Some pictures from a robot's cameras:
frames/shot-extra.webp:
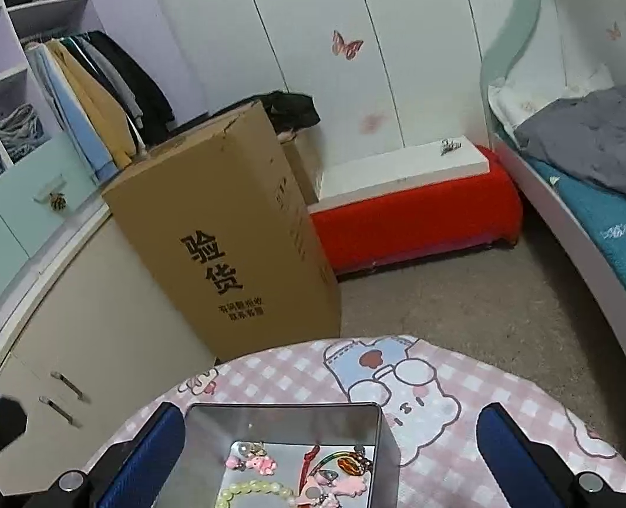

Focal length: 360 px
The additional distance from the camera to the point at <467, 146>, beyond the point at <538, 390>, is 107 cm.
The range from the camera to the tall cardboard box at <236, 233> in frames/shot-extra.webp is 94 cm.
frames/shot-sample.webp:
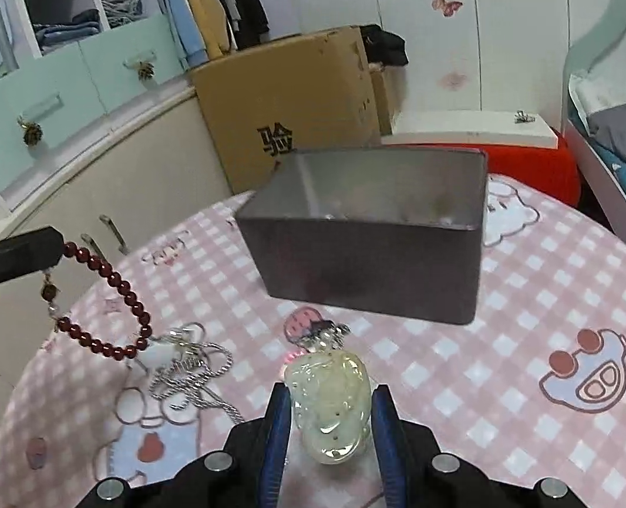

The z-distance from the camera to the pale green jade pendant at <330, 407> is 12 cm.
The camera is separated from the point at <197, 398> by 20 cm.
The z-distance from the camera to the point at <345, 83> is 85 cm.
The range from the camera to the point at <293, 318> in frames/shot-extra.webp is 112 cm.
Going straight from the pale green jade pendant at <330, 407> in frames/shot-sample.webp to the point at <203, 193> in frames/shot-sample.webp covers 104 cm.
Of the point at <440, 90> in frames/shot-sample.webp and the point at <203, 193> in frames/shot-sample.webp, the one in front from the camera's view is the point at <203, 193> in frames/shot-sample.webp.
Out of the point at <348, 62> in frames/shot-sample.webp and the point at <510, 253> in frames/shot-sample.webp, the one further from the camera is the point at <348, 62> in frames/shot-sample.webp.
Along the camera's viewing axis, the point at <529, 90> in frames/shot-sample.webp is 123 cm out.
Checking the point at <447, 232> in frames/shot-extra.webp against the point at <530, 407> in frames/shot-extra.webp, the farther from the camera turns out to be the point at <447, 232> in frames/shot-extra.webp.
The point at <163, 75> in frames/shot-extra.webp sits 125 cm from the camera.
